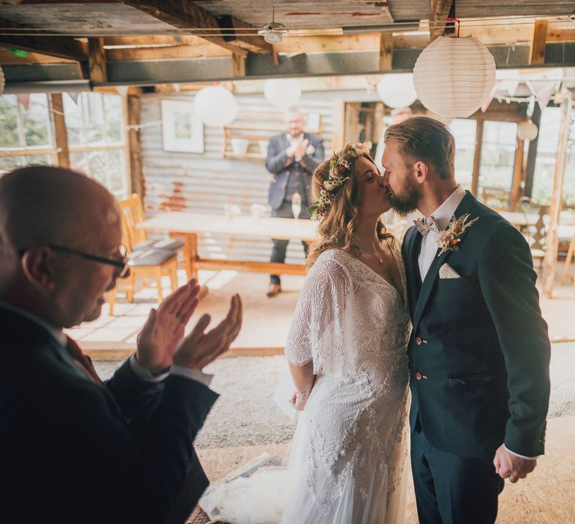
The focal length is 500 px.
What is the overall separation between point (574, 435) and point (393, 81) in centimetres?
346

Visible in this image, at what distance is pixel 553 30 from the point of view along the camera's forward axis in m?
4.05

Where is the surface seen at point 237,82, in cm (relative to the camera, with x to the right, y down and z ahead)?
(-72, -261, 730)

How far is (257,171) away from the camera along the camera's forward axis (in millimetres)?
7672

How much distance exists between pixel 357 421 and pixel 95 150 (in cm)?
650

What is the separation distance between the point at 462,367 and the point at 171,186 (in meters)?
7.03

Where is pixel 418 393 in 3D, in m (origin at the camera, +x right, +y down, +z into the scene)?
(0.48, 0.48, 1.82)

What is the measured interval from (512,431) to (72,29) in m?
3.90

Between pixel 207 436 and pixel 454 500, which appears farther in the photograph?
pixel 207 436

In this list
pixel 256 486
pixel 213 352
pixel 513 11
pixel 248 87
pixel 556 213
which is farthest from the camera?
pixel 248 87

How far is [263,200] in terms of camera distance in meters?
7.72

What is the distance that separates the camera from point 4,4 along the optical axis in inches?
114

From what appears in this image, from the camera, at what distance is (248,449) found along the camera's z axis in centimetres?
324

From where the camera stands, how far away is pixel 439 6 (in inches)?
111

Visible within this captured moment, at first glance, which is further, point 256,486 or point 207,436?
point 207,436

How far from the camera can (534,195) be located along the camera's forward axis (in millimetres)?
8906

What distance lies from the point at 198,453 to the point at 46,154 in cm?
434

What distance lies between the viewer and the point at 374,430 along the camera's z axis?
6.06 ft

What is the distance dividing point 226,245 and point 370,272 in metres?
6.27

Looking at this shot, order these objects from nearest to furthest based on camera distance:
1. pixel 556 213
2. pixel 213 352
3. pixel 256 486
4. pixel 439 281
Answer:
pixel 213 352
pixel 439 281
pixel 256 486
pixel 556 213

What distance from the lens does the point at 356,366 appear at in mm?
1851

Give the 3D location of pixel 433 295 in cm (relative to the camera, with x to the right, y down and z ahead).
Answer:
(49, 11, 170)

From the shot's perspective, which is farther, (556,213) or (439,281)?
(556,213)
